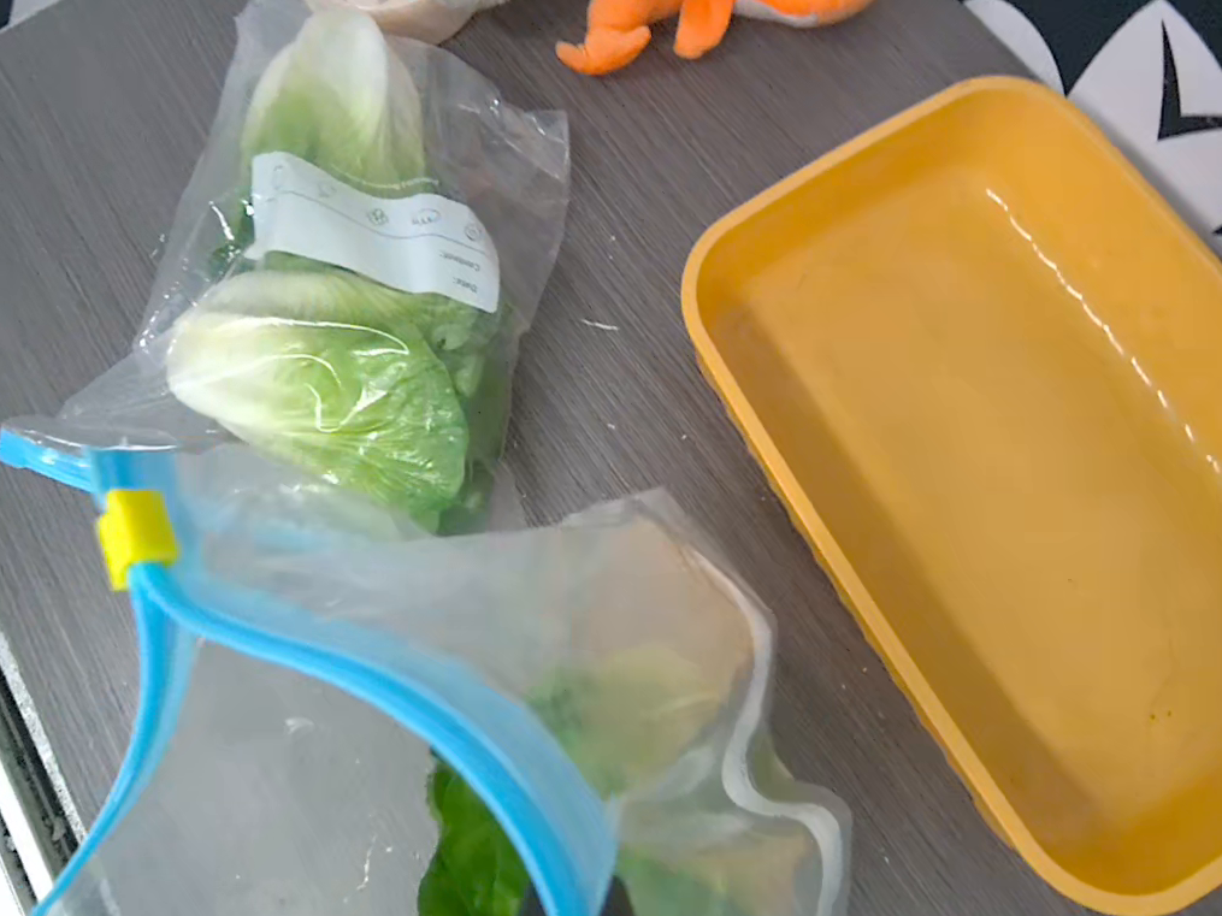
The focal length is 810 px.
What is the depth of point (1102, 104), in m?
0.511
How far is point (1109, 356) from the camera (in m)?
0.455
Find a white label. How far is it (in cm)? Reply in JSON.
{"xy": [411, 242], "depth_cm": 40.0}
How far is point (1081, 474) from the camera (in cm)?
43.7
